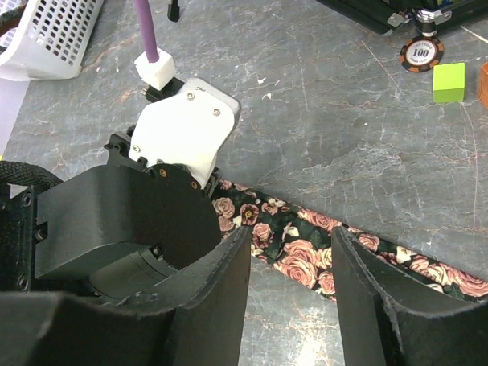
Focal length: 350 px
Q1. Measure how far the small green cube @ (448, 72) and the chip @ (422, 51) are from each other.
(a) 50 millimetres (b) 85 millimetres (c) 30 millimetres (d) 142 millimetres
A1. (a)

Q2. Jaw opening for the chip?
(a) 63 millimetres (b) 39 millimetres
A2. (b)

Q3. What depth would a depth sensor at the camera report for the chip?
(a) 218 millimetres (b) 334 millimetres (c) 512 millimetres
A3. (b)

